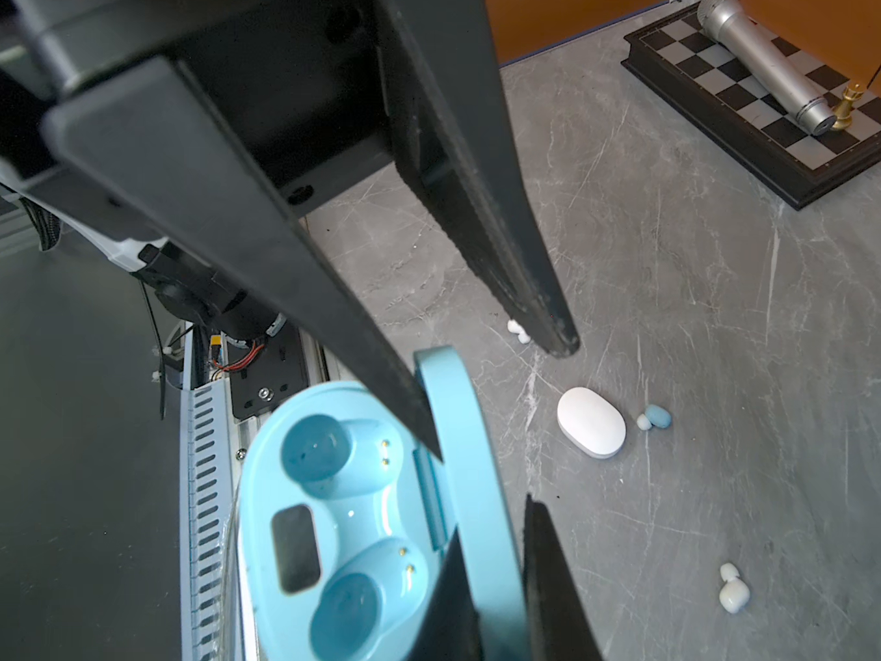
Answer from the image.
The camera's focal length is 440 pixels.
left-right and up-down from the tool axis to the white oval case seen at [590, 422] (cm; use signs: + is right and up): +7, -17
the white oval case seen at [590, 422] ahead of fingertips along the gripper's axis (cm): 21
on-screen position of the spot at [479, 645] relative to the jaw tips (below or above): below
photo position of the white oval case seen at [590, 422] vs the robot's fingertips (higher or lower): higher
